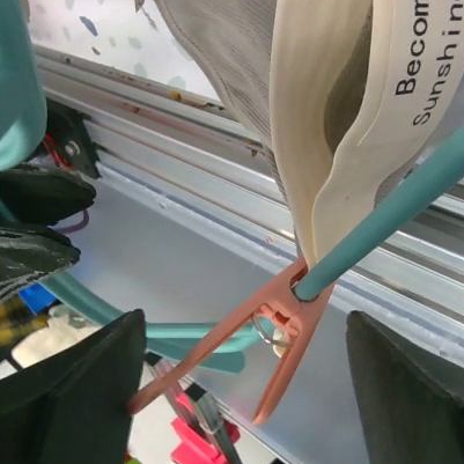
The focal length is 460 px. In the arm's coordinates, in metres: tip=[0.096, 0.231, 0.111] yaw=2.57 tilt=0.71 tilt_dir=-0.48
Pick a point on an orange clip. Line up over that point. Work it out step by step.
Orange clip: at (275, 302)
Where the gripper would land: (252, 311)
Offset right in the image ≈ 0.008 m
Offset up in the image ≈ 0.015 m
Image right, in the arm's axes = (cos(yaw), sin(yaw)) = (cos(2.57), sin(2.57)) = (-0.841, 0.541)
Image up, in the arm's axes = (-sin(yaw), cos(yaw)) = (-0.541, -0.841)
Move = offset right · image right + offset up · image up = 0.008 · (-0.841, 0.541) + 0.015 · (-0.541, -0.841) = (-0.015, -0.008) m
Target = tip + move = (0.096, 0.231) + (-0.015, -0.008) = (0.081, 0.223) m
Distance to move = √((-0.015)² + (-0.008)²) = 0.017 m
Lined up already (within 0.02 m)? 0.017 < 0.02, so yes
